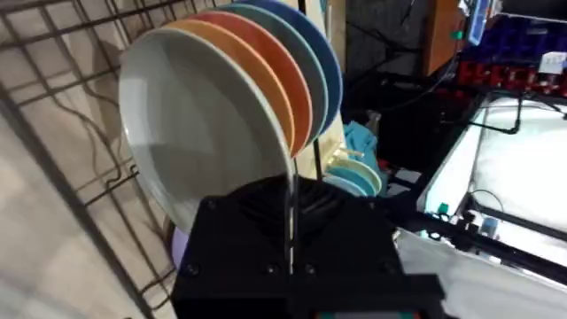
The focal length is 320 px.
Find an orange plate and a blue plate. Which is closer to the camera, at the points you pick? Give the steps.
Orange plate: pixel (221, 38), depth ≈ 26.8 cm
Blue plate: pixel (345, 173), depth ≈ 63.2 cm
Comparison: 26.8 < 63.2
Closer: orange plate
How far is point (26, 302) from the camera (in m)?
0.322
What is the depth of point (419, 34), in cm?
346.1
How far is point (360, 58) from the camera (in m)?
2.633
